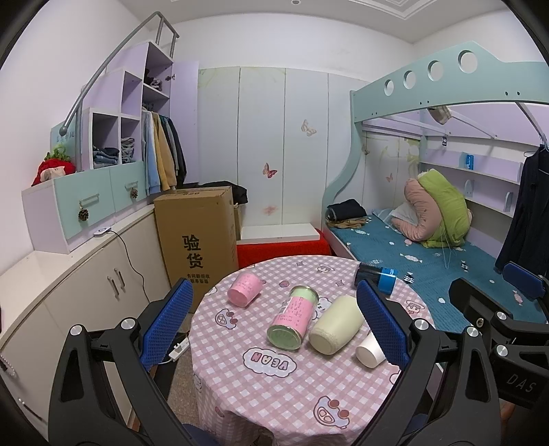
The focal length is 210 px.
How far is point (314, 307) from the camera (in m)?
0.406
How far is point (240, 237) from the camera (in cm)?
161.7
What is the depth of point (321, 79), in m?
1.598
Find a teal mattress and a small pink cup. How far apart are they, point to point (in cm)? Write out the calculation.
Teal mattress: pixel (376, 243), depth ~ 141.6 cm
Small pink cup: pixel (246, 285), depth ~ 47.0 cm
Difference across the image ~ 81.0 cm
Depth difference = 141.6 - 47.0 = 94.6 cm
Total distance = sqrt(difference across the image**2 + depth difference**2) = sqrt(81.0**2 + 94.6**2) = 124.5 cm
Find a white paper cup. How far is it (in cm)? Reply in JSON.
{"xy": [369, 352], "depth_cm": 27.3}
